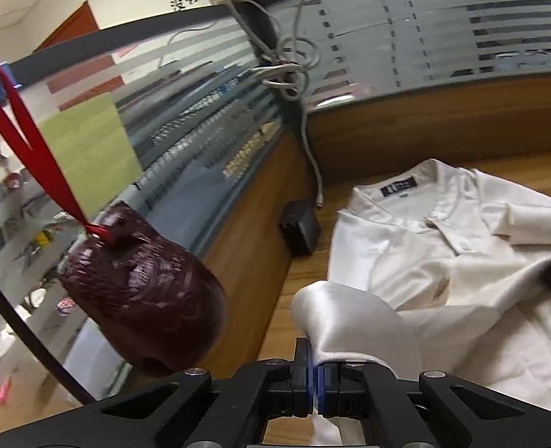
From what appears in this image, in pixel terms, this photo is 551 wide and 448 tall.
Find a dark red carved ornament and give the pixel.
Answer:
(146, 293)

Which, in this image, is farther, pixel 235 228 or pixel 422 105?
pixel 422 105

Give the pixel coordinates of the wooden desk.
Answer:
(283,302)

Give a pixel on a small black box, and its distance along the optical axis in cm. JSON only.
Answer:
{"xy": [300, 227], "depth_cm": 46.0}

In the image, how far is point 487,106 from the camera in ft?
1.530

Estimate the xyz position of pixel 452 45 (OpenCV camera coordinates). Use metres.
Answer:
(0.254, -0.272, 0.449)

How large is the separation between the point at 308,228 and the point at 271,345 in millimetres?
169

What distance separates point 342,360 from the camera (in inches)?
4.15

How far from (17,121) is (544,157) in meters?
0.654

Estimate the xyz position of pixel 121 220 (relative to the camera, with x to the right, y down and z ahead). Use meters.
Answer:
(-0.103, -0.003, 0.228)

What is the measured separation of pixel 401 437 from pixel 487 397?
1.13 inches

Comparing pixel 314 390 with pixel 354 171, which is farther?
pixel 354 171

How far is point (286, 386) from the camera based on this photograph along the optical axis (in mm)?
94

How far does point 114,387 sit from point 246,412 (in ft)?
0.649

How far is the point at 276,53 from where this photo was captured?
503mm

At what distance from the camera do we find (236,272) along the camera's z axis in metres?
0.384

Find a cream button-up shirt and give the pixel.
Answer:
(415, 254)

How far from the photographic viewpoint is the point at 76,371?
0.649 feet

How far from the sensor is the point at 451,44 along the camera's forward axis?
0.449 meters

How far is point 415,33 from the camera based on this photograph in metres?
0.459

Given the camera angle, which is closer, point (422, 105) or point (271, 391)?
point (271, 391)
